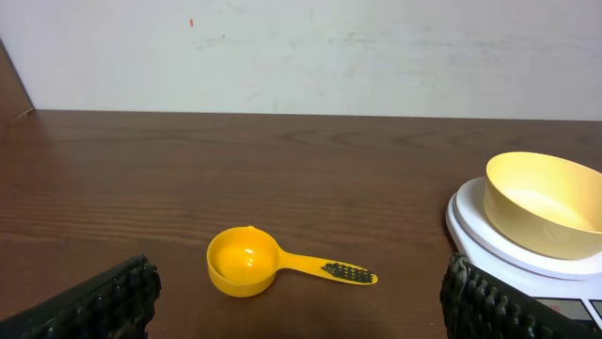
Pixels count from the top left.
I need to center on the scale at pixel (561, 282). Shift left or right?
a: right b: left
a
How far ahead along the tool axis is the bowl at pixel (542, 188) from the TCP?
a: 210 mm b: 435 mm
a
Am I, at my fingertips, closer than 510 mm to the yellow plastic measuring scoop at pixel (247, 257)?
a: No b: Yes
b
In the gripper's frame of reference, is the scale at pixel (561, 282) up or down from the jaws' axis, and how much?
a: up 128 mm b: down 128 mm
b
Does the TCP fall short of the scale at pixel (561, 282) after 300 mm along its heading?
a: Yes b: No
b
How far to the side of the end effector does the bowl at pixel (542, 188) lie?
a: right 254 mm b: left 254 mm
a
